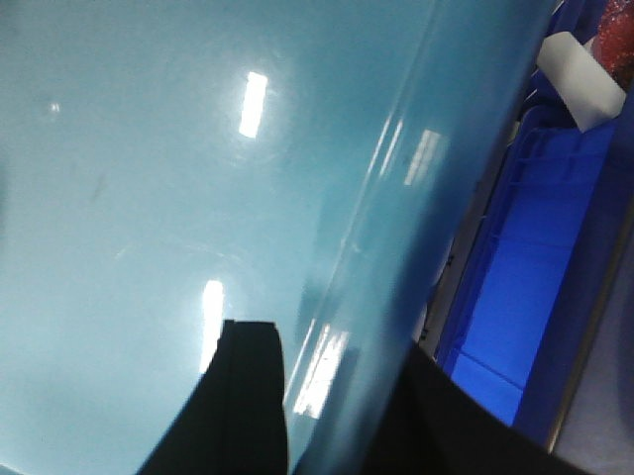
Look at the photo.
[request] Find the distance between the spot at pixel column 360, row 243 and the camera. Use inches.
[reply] 7.8
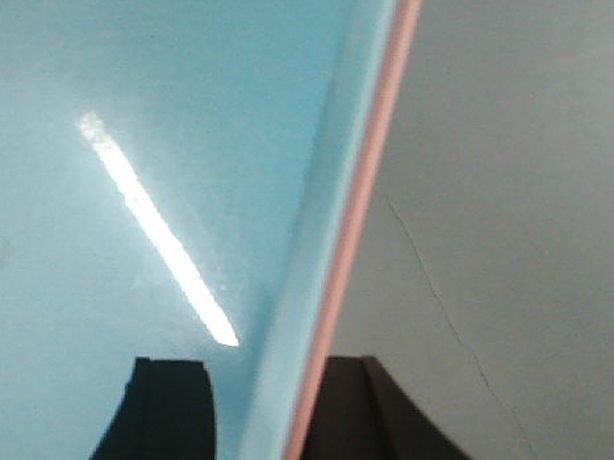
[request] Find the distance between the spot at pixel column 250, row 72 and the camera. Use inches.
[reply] 6.5
